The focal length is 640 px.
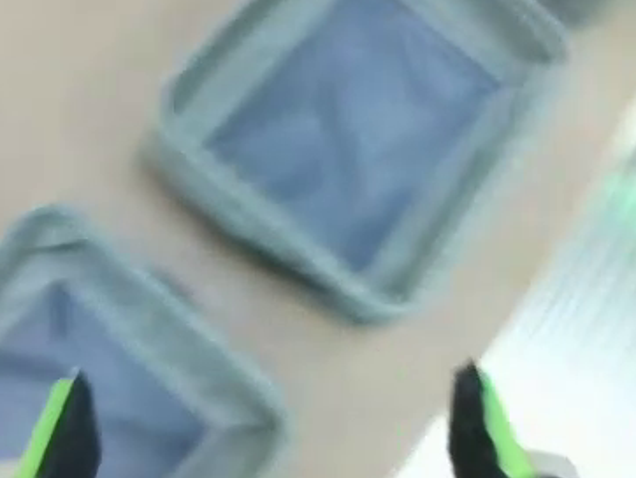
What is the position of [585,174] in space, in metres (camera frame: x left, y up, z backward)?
(-0.249, 0.057, -0.552)

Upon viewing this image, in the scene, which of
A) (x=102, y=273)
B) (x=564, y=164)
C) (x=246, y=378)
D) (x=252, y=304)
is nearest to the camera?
(x=246, y=378)

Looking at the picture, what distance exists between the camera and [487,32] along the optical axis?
1.731ft

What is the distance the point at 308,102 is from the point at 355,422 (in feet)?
0.815

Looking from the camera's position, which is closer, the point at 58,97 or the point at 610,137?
the point at 58,97

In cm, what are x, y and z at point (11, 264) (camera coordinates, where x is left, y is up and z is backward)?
(20.4, -1.8, -39.1)

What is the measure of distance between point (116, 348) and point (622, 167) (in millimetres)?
648

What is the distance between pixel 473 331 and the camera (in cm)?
50.0

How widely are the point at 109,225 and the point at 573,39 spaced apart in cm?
46.8

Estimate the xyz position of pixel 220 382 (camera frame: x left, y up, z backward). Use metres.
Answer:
(0.066, -0.100, -0.431)

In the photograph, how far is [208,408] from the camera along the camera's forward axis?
42.9cm

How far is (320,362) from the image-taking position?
0.465 m

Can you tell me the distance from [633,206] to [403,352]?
0.441 metres

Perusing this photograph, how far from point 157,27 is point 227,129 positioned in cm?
10.8

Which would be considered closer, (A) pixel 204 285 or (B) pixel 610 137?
(A) pixel 204 285

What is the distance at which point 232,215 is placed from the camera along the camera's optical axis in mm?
402

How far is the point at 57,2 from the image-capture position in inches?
18.39

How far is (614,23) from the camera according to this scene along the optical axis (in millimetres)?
596

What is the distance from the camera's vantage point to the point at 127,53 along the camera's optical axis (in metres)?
0.473

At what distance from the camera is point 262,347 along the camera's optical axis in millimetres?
457

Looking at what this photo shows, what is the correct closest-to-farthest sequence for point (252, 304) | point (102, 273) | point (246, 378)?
point (246, 378), point (102, 273), point (252, 304)

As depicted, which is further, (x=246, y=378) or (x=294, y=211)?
(x=294, y=211)

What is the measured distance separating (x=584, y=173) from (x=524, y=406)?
264 millimetres
